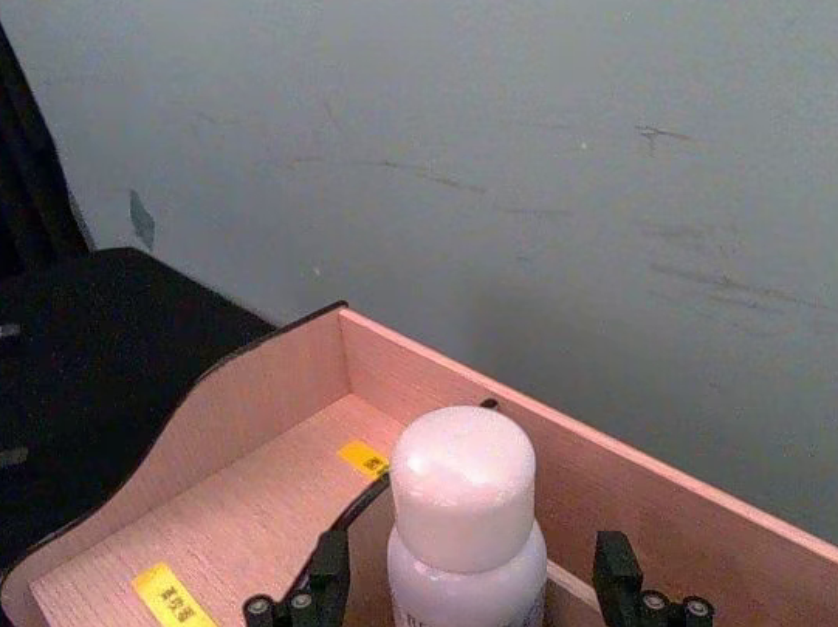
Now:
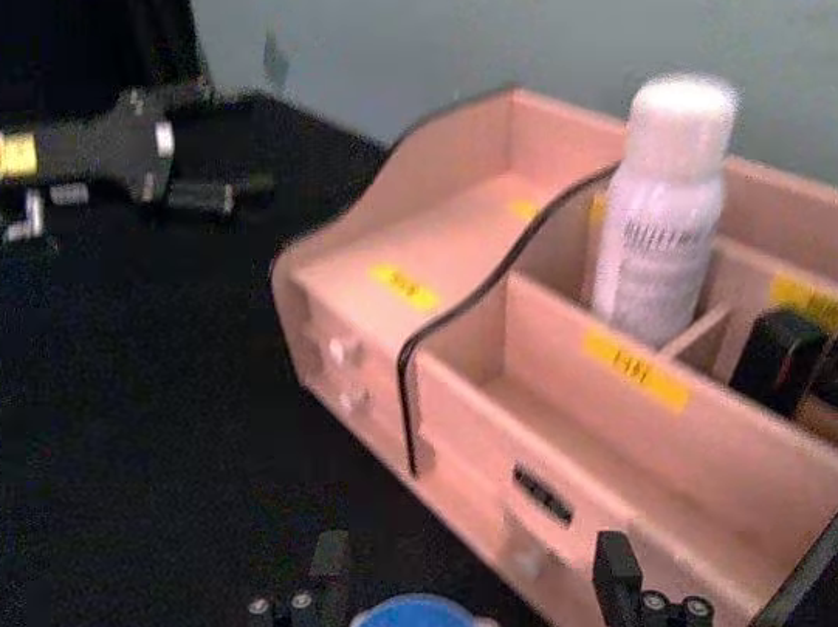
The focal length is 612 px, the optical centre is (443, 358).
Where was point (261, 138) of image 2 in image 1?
[118, 308]
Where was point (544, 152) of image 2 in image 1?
[382, 379]
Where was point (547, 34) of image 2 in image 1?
[397, 220]
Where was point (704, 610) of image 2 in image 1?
on the gripper
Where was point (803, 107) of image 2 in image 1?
[674, 324]
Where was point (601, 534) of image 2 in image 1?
on the gripper
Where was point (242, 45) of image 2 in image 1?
[111, 200]
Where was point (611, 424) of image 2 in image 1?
out of view
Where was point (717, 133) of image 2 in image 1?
[509, 515]
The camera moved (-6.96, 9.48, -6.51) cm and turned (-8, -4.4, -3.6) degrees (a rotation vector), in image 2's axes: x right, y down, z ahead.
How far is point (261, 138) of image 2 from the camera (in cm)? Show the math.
Same point in image 1: (118, 308)
Lens distortion: small
With the camera's turn undone = (118, 308) rotated by (8, 4.4, 3.6) degrees = (176, 205)
Disparity in x = 176 - 261 = -85 px
Pixels from centre = 176 - 443 = -267 px
Depth = (focal length · move right - pixels from centre · move ahead) / disparity = (612 · (-6.96) - (-267) · (-6.51)) / (-85) = (-4259.52 - 1738.17) / (-85) = -5997.69 / (-85) = 70.6 cm
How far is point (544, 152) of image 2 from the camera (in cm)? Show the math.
Same point in image 1: (382, 379)
Lens distortion: small
With the camera's turn undone = (382, 379) rotated by (8, 4.4, 3.6) degrees = (431, 291)
Disparity in y = 291 - 152 = 139 px
Pixels from centre = 291 - 358 = -67 px
Depth = (focal length · move down - pixels from centre · move ahead) / disparity = (612 · 9.48 - (-67) · (-6.51)) / 139 = (5801.76 - 436.17) / 139 = 5365.59 / 139 = 38.6 cm
